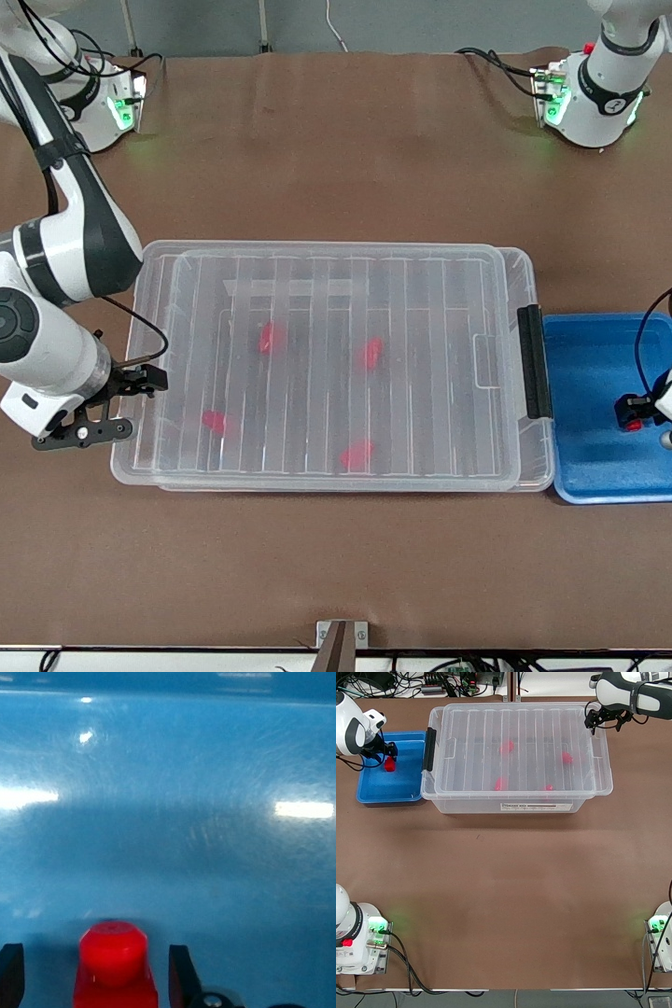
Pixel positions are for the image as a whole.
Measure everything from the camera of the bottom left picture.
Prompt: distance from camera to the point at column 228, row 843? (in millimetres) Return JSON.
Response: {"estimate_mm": 175}

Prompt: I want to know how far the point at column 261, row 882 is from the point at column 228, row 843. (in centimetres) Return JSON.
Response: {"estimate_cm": 2.3}

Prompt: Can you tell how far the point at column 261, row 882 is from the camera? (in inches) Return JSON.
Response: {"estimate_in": 7.0}

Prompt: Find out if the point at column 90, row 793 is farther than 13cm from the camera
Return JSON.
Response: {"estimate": true}

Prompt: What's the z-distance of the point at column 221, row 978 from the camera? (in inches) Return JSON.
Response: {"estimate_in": 7.0}

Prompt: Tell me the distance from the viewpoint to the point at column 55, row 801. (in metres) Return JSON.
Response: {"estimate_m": 0.160}

